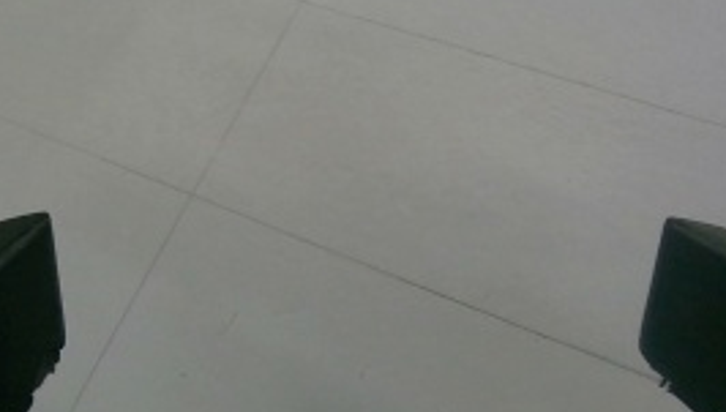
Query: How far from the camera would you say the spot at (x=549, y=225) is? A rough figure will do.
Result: Roughly 20 cm
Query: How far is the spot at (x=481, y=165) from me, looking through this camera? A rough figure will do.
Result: Roughly 21 cm
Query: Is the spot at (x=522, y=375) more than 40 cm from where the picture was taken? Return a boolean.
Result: False
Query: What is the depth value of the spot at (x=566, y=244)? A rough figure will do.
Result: Roughly 20 cm
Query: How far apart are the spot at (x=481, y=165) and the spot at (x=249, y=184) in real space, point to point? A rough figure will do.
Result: Roughly 8 cm
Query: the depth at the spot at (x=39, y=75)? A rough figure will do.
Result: Roughly 22 cm
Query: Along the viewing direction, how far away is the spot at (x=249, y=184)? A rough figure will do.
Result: Roughly 20 cm
